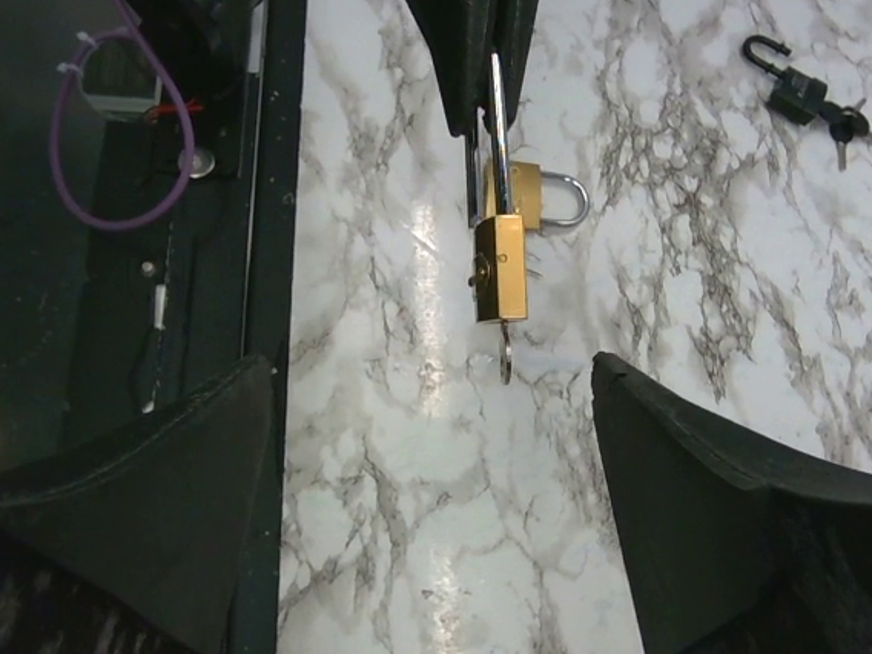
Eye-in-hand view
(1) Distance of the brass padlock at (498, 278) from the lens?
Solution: 153 mm
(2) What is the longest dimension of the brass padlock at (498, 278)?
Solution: 27 mm
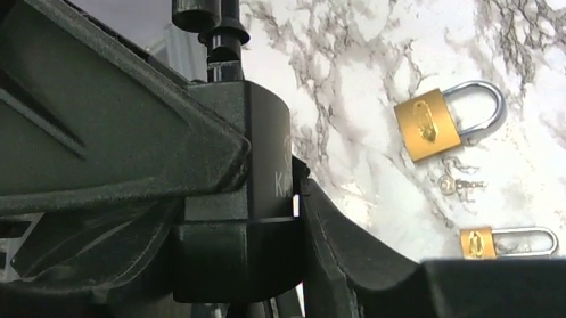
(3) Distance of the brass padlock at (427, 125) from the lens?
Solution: 447 mm
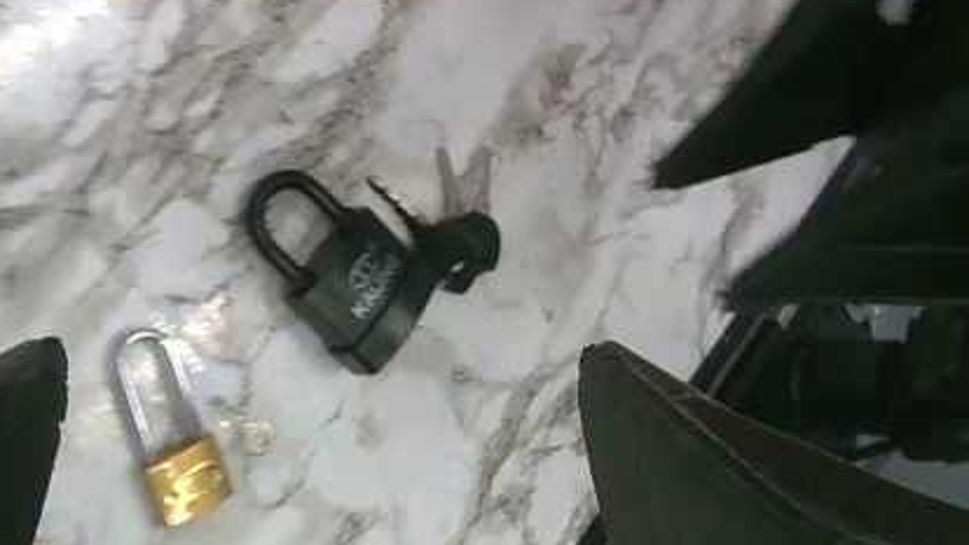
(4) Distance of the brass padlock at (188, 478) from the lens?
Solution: 343 mm
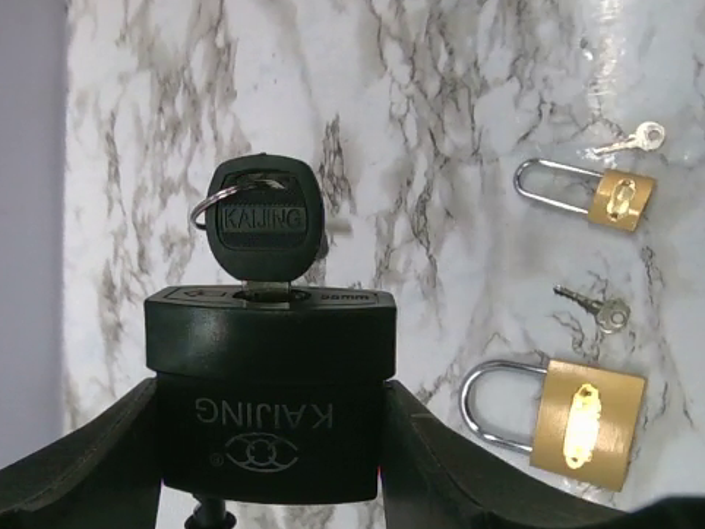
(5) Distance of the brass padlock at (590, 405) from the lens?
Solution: 321 mm
